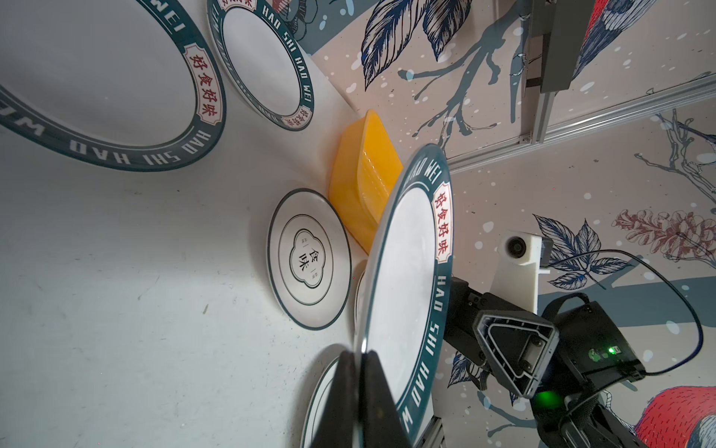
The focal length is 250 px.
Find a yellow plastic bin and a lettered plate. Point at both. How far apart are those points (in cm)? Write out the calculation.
Yellow plastic bin: at (359, 198), depth: about 39.4 cm
Lettered plate: at (309, 251), depth: about 36.3 cm
Gap in the image plane: about 10.3 cm
Depth gap = 39.4 - 36.3 = 3.1 cm
Straight-line distance = sqrt(gap in the image plane^2 + depth gap^2) = sqrt(10.3^2 + 3.1^2) = 10.8 cm
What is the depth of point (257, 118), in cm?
32.5
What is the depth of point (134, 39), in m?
0.211
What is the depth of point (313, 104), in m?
0.418
